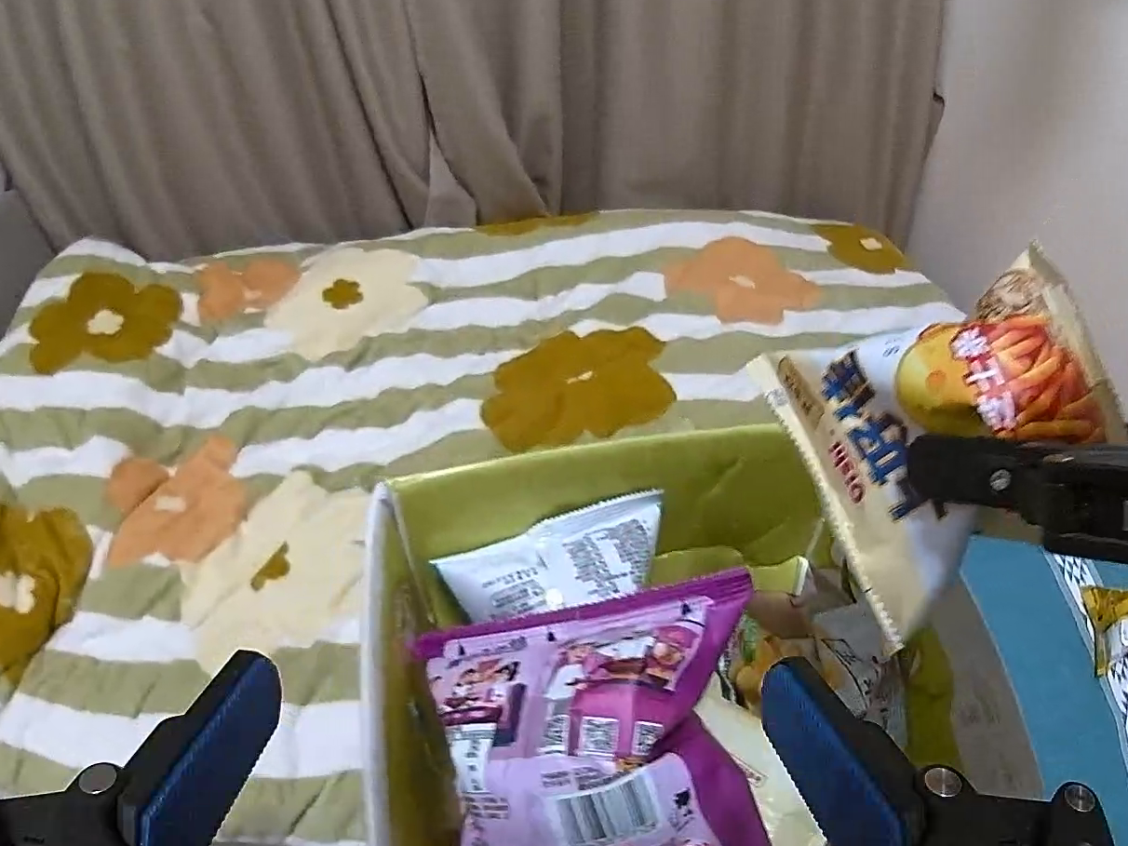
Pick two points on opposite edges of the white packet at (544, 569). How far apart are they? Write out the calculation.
Real size ~ 10.7 cm
Endpoints: (455, 599), (659, 533)
Size in the image = sqrt((659 - 455)**2 + (599 - 533)**2) = 214 px
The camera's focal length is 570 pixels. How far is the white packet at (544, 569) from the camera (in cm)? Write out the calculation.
Depth = focal length * real size / size in the image = 570 * 10.7 / 214 = 28.5 cm
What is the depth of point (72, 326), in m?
0.77
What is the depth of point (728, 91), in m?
0.98
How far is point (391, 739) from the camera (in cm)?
19.4
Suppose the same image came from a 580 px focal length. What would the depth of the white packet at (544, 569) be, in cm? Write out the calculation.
Depth = focal length * real size / size in the image = 580 * 10.7 / 214 = 29.0 cm
